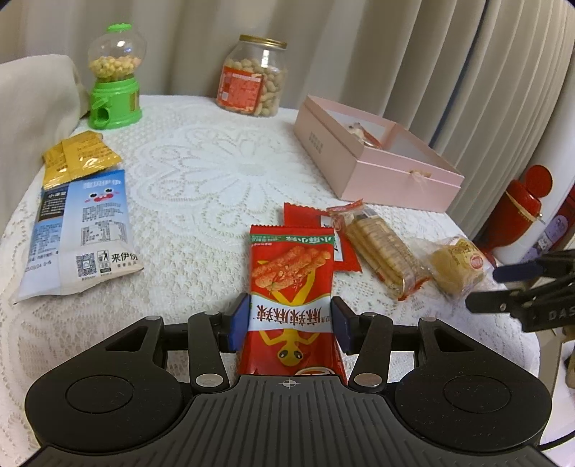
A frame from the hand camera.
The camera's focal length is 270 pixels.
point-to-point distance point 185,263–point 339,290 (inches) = 4
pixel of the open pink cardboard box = 374,169
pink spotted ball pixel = No pink spotted ball in view.
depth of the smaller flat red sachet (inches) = 9
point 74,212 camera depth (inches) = 6
